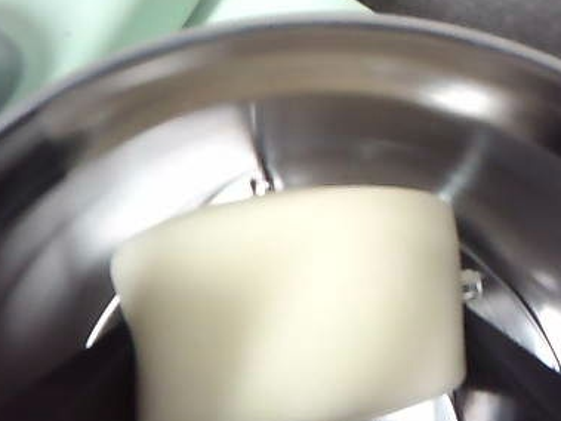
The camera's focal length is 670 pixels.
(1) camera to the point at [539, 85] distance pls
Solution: roughly 103 millimeters
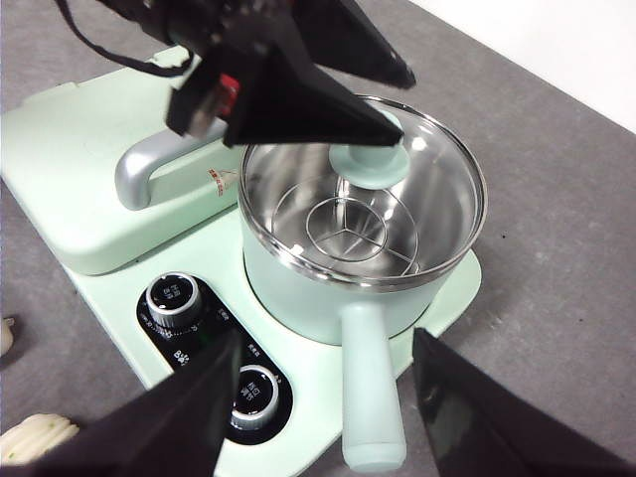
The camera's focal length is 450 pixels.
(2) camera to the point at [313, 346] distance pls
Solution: roughly 310 millimeters
